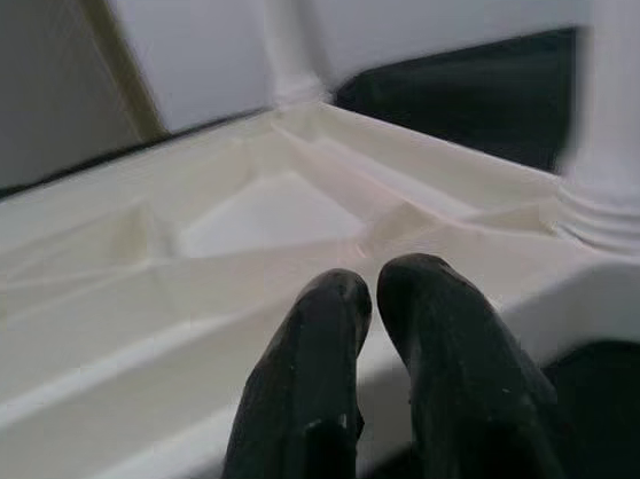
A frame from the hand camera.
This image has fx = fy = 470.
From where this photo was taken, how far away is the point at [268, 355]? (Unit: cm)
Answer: 7.2 cm
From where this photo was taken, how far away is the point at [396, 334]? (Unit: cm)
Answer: 9.0 cm
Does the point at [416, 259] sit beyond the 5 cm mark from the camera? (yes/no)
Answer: Yes
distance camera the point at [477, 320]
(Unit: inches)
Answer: 2.8 in
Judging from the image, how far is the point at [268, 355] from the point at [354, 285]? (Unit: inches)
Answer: 0.9 in
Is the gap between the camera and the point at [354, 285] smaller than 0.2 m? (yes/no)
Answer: Yes
